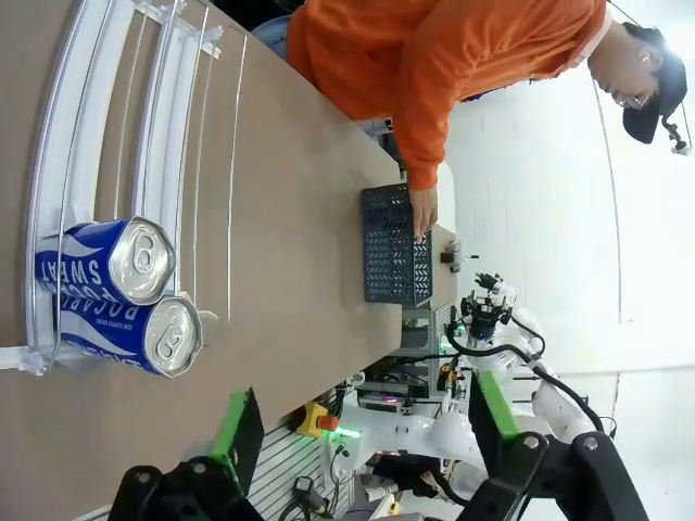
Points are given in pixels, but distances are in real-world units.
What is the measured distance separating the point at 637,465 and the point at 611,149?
370.3cm

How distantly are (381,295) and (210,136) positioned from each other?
58.5 centimetres

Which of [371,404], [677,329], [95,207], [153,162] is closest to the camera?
[95,207]

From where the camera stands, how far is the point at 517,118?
4353 millimetres

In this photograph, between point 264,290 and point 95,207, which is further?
point 264,290

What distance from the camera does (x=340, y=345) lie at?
814 mm

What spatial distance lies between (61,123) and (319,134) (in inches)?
20.72

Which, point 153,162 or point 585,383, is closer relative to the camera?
point 153,162

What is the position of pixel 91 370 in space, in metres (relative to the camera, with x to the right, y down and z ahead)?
(-0.236, 0.096, 0.302)

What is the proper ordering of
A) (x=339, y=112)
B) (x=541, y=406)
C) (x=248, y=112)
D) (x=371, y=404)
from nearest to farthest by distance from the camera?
(x=248, y=112)
(x=339, y=112)
(x=541, y=406)
(x=371, y=404)

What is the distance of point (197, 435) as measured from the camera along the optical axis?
0.421 metres

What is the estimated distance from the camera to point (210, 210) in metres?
0.461

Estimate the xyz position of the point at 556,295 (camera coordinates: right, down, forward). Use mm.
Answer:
(2346, 327, 4024)

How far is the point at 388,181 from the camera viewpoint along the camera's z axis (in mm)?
1124

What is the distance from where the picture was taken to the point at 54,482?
9.47 inches

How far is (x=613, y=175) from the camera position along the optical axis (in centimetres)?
375.2

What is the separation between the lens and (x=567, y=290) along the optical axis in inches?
156.32

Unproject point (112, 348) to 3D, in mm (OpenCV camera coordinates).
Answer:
(-150, 52, 216)

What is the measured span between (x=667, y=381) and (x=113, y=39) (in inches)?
195.62

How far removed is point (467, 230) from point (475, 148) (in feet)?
3.462

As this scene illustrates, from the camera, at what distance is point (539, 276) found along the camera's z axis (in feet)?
13.599

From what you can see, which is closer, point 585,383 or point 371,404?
point 371,404

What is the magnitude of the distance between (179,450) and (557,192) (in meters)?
4.665
